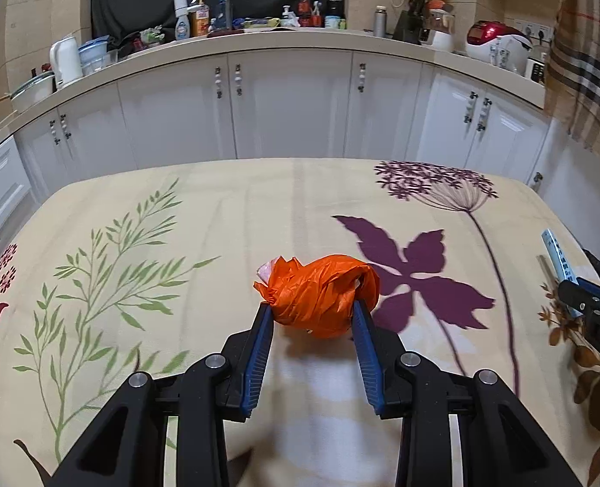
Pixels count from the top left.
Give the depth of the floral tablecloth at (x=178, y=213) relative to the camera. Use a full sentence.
Relative to the camera, the floral tablecloth at (x=178, y=213) sits at a depth of 0.231 meters.

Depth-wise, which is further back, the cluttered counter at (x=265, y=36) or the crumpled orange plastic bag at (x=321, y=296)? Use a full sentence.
Of the pair the cluttered counter at (x=265, y=36) and the crumpled orange plastic bag at (x=321, y=296), the one farther out is the cluttered counter.

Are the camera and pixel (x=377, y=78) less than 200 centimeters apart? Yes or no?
yes

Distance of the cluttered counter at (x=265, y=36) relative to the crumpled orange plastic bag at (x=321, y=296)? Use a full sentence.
The crumpled orange plastic bag at (x=321, y=296) and the cluttered counter at (x=265, y=36) sit about 0.901 meters from each other.

